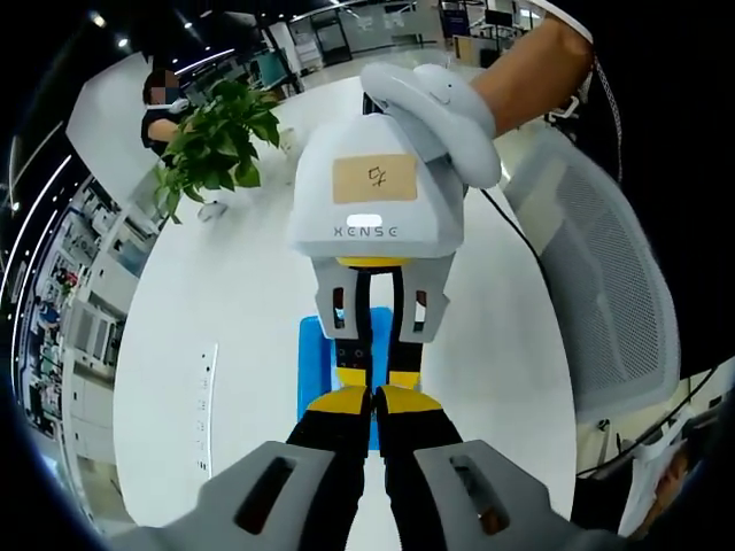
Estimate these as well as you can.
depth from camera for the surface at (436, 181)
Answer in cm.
8.0 centimeters.

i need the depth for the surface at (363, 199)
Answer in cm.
7.0 centimeters.

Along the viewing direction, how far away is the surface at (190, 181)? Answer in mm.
406 millimeters.

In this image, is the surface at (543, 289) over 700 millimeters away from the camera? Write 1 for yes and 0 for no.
0

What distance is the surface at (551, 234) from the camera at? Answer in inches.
13.5 inches.

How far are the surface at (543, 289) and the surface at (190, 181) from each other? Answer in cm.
72.2 centimeters.

